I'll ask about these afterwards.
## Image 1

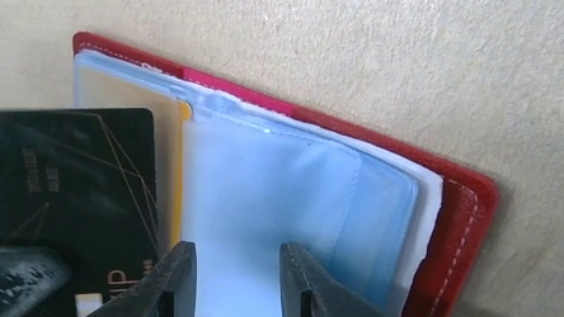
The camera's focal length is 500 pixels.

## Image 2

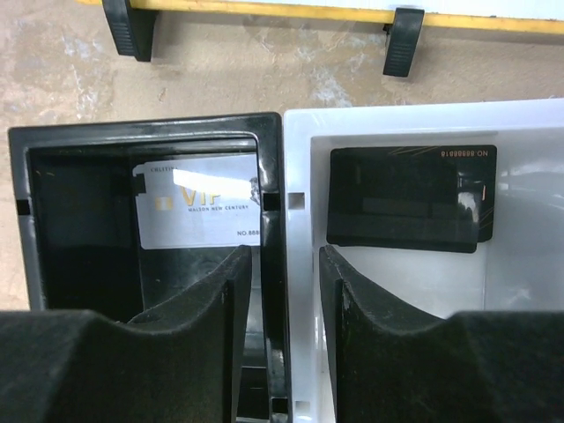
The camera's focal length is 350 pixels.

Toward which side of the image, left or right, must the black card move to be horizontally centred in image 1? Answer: right
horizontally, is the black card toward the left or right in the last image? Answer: right
